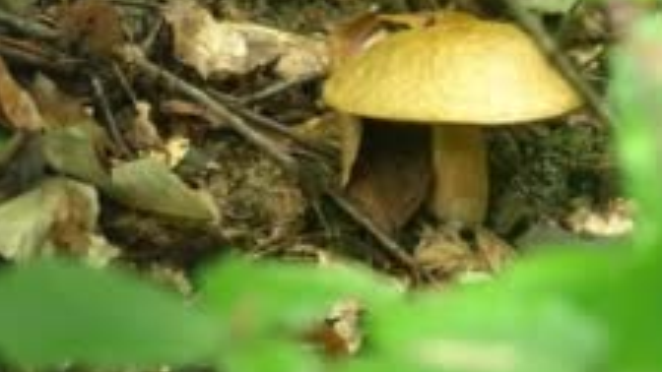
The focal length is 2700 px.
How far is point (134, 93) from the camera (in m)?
1.079
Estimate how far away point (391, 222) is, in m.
1.080
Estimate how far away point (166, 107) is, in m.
1.080
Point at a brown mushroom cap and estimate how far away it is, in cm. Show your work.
Pixel: (450, 78)
Edges: (323, 84), (562, 78)
Size in the image = sqrt((562 - 323)^2 + (84 - 78)^2) = 239 px
Physical size: about 9.3 cm
Depth = focal length * physical size / size in the image = 2700 * 9.3 / 239 = 105.1 cm
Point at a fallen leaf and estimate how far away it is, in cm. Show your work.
Pixel: (240, 45)
Edges: (172, 33), (326, 63)
Size in the image = sqrt((326 - 172)^2 + (63 - 33)^2) = 157 px
Physical size: about 6.5 cm
Depth = focal length * physical size / size in the image = 2700 * 6.5 / 157 = 111.8 cm
